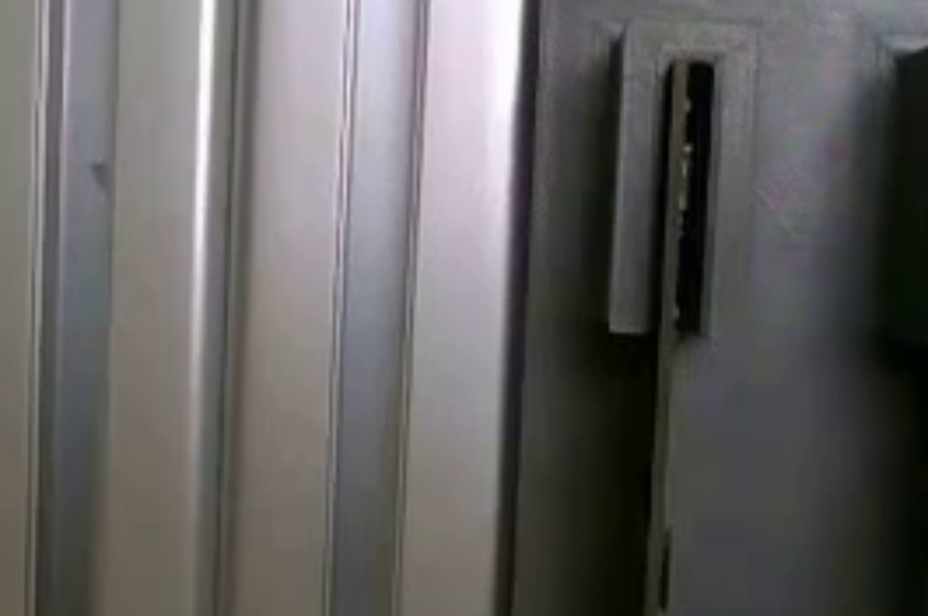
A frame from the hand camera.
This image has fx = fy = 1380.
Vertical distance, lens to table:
18.1 centimetres
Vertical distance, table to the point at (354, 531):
0.0 centimetres
